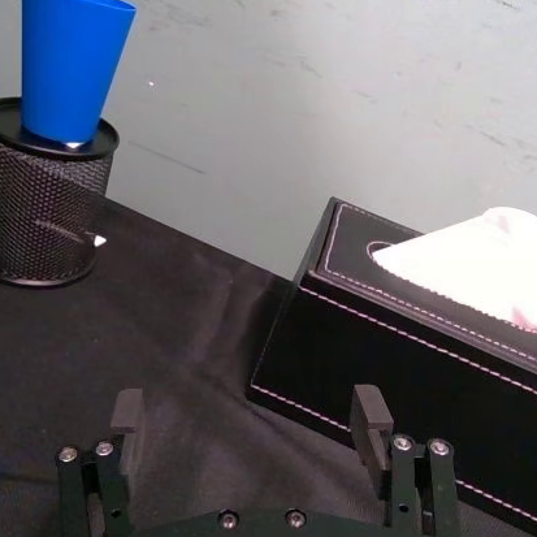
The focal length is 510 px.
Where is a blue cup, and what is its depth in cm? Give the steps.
Position in the image: (74, 26)
Opposite edges: (22, 49), (112, 77)
Size in the image = √((112 - 22)² + (77 - 49)²) = 94 px
True size ≈ 5.1 cm
Distance = focal length × true size / size in the image = 510 × 5.1 / 94 = 27.7 cm
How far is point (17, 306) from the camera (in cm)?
31.5
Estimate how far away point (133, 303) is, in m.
0.349
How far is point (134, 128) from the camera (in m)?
0.722
